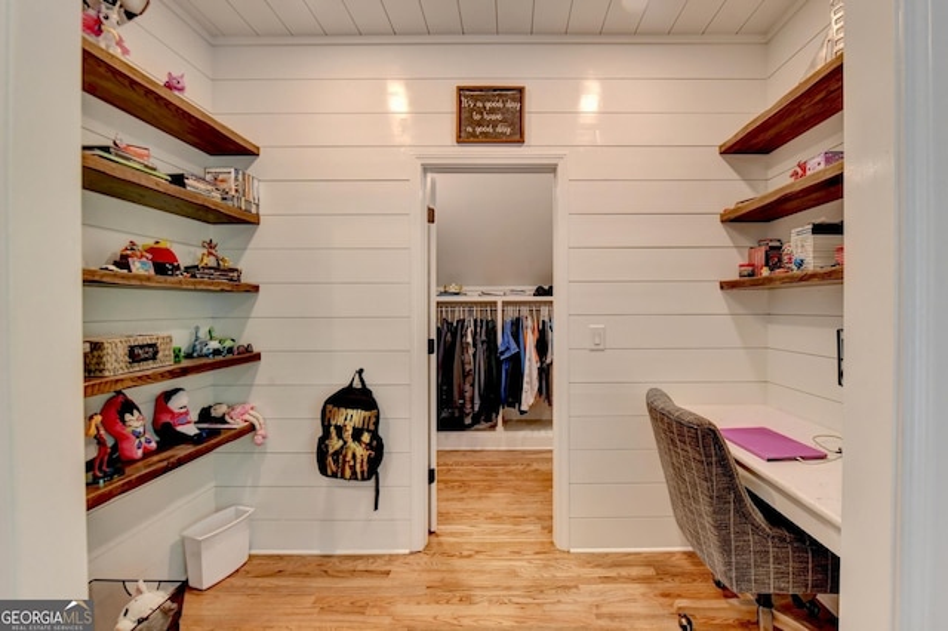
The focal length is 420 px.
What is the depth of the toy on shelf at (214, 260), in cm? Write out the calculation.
Edge pixels: (183, 271), (242, 272)
True size ≈ 28.2 cm
Size in pixels = sqrt((242 - 183)^2 + (272 - 271)^2) = 59 px
Depth = focal length * true size / size in pixels = 420 * 28.2 / 59 = 200.7 cm
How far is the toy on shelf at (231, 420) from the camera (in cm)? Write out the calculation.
Edge pixels: (198, 413), (267, 434)
True size ≈ 36.1 cm
Size in pixels = sqrt((267 - 198)^2 + (434 - 413)^2) = 72 px
Depth = focal length * true size / size in pixels = 420 * 36.1 / 72 = 210.6 cm
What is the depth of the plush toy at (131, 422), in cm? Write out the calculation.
Edge pixels: (111, 395), (143, 457)
True size ≈ 25.6 cm
Size in pixels = sqrt((143 - 111)^2 + (457 - 395)^2) = 70 px
Depth = focal length * true size / size in pixels = 420 * 25.6 / 70 = 153.6 cm
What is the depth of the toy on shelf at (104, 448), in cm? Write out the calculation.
Edge pixels: (101, 414), (100, 485)
True size ≈ 24.2 cm
Size in pixels = sqrt((101 - 100)^2 + (485 - 414)^2) = 71 px
Depth = focal length * true size / size in pixels = 420 * 24.2 / 71 = 143.2 cm
